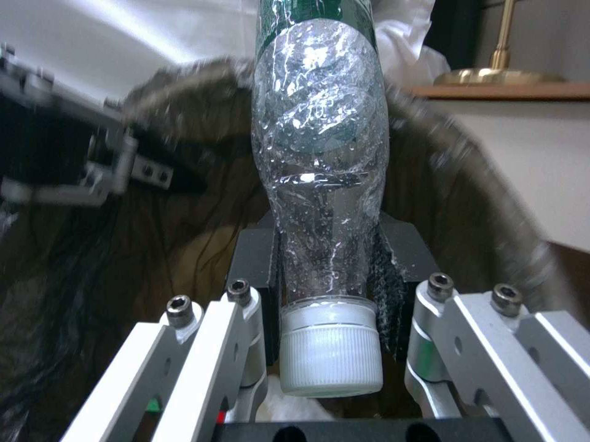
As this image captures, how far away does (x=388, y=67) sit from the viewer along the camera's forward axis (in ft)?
1.757

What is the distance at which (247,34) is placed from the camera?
0.399m
